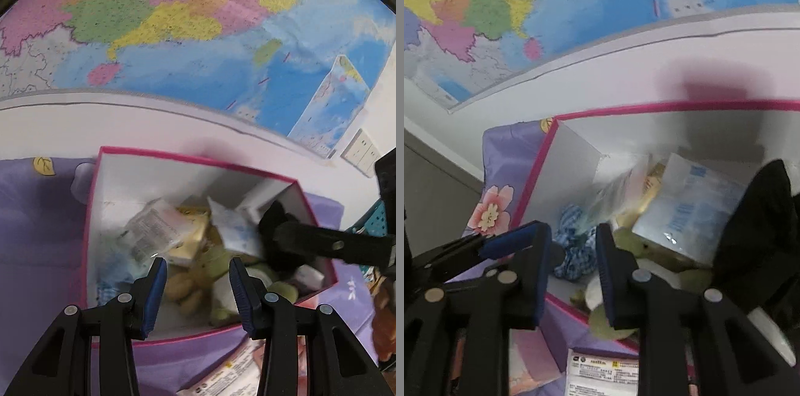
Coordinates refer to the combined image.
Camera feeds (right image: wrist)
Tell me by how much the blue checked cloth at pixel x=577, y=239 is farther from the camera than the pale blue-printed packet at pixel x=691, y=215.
0.107 meters
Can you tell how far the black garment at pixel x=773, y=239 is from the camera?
0.111 meters
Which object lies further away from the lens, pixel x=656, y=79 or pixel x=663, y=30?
Pixel x=656, y=79
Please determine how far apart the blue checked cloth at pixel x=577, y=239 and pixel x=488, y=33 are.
0.279 meters
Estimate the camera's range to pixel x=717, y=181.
0.177 meters
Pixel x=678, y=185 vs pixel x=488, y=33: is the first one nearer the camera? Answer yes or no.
Yes
